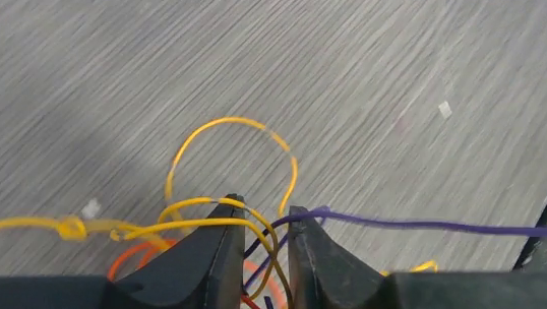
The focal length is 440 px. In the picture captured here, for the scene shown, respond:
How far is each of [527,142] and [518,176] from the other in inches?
0.92

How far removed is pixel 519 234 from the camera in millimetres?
257

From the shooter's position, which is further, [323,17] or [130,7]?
[323,17]

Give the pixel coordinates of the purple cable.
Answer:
[452,227]

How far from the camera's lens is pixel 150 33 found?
17.7cm

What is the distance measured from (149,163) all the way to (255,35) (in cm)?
7.4

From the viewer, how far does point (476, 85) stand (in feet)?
0.836

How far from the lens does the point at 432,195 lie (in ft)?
0.759

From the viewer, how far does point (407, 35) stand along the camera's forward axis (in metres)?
0.236

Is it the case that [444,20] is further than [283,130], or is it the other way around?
[444,20]

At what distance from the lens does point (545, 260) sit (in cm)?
26.5

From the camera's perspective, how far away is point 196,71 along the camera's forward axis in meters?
0.183

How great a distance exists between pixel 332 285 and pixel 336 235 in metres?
0.129

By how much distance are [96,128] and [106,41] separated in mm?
34

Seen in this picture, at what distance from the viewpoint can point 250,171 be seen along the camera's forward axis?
0.189 meters

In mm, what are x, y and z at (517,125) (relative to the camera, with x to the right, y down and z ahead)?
(148, -18, 266)

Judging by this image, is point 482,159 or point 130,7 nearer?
point 130,7

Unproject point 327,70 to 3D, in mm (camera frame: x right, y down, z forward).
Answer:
(26, -40, 211)
